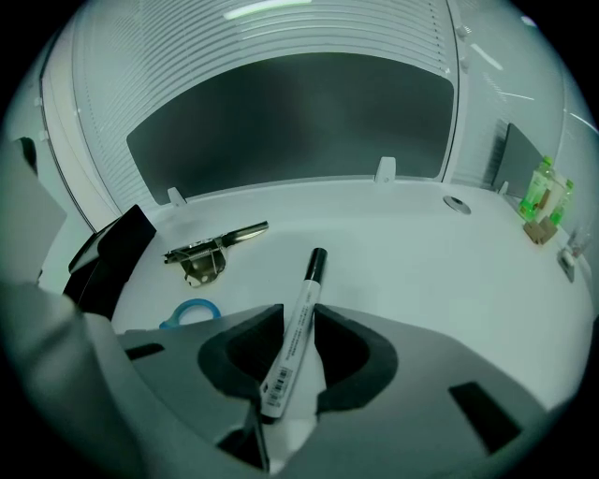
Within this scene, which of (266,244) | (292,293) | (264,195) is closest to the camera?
(292,293)

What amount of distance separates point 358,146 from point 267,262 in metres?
0.27

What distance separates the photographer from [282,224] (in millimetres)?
204

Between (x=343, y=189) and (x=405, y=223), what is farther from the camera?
(x=343, y=189)

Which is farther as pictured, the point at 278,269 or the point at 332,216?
the point at 332,216

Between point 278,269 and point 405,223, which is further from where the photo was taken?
point 405,223

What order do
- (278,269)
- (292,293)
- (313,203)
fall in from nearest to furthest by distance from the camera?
(292,293) → (278,269) → (313,203)

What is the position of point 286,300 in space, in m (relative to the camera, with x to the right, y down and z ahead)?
(-0.010, 0.058, 0.120)

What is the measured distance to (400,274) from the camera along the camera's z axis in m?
0.12

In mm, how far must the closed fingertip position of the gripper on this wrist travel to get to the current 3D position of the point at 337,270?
60

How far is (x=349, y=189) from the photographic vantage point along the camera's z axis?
264 millimetres

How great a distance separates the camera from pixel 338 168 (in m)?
0.27

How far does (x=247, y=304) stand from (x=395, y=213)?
23.5 centimetres

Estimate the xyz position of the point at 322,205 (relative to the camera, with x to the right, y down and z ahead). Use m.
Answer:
(0.041, -0.052, 0.230)

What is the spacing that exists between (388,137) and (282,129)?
0.682 feet

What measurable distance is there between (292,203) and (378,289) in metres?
0.19

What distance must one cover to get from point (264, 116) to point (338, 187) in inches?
7.76

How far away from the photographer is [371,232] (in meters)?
0.17

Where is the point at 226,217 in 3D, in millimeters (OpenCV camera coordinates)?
(-130, -34, 239)

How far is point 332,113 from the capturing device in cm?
20.0

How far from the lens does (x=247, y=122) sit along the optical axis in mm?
212

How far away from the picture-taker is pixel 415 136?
0.666ft

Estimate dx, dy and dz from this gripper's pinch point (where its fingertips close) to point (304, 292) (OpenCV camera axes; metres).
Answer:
(0.013, -0.004, 0.011)

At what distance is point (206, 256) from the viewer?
0.483 feet

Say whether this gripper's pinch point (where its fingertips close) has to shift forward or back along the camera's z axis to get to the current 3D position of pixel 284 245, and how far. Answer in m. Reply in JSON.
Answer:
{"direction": "forward", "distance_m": 0.065}

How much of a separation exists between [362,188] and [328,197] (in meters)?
0.08

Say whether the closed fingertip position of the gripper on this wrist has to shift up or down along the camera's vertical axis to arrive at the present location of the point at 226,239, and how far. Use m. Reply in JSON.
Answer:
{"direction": "up", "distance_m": 0.048}
